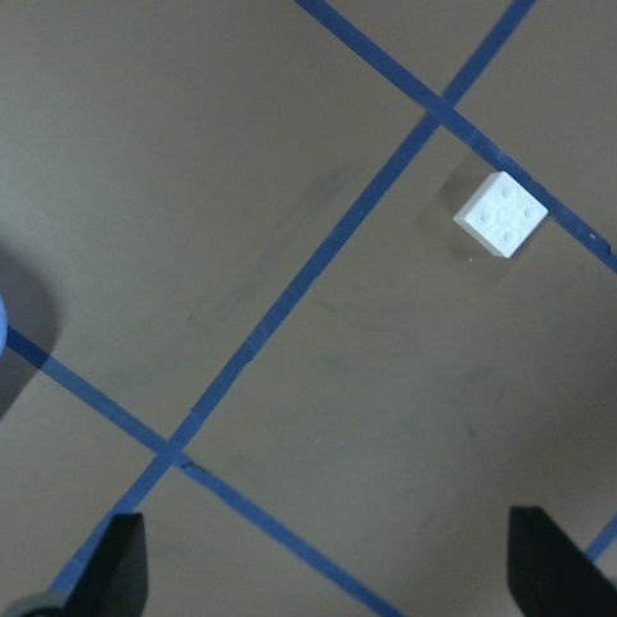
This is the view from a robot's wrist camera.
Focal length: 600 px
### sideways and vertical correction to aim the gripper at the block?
Right 10.2 cm and up 8.9 cm

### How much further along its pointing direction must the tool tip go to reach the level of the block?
16.0 cm

